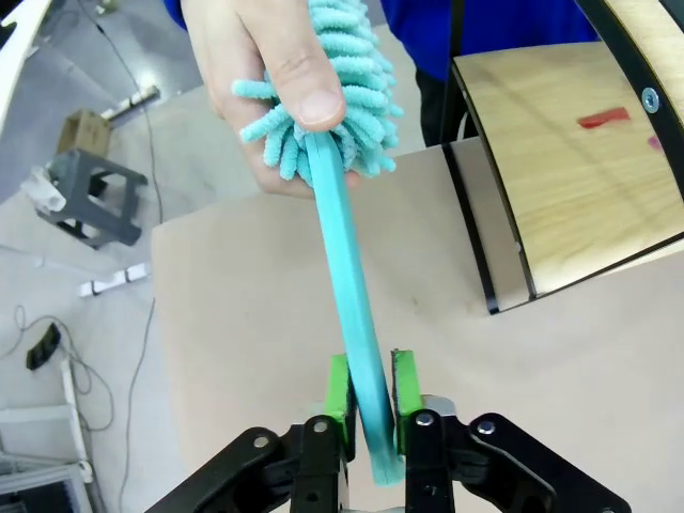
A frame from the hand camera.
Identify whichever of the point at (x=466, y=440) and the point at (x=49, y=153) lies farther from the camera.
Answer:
The farther one is the point at (x=49, y=153).
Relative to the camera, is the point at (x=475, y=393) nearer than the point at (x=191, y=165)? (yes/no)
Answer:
Yes.
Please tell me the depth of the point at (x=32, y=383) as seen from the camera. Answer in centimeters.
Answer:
153.2 centimeters.
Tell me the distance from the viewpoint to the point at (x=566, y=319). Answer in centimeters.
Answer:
37.4 centimeters from the camera.
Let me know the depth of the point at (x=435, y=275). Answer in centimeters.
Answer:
40.9 centimeters from the camera.
